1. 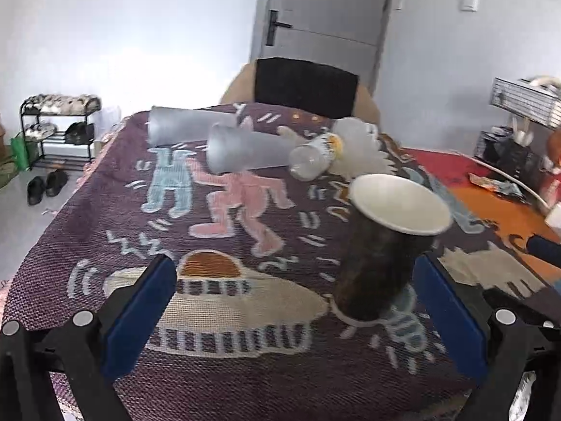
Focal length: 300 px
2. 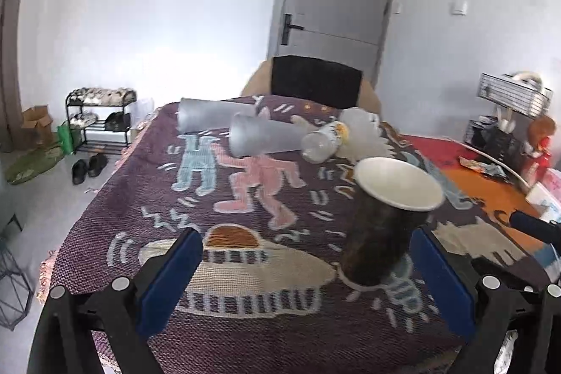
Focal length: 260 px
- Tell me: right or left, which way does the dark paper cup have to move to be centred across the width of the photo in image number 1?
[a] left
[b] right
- a
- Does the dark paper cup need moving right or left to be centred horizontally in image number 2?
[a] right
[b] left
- b
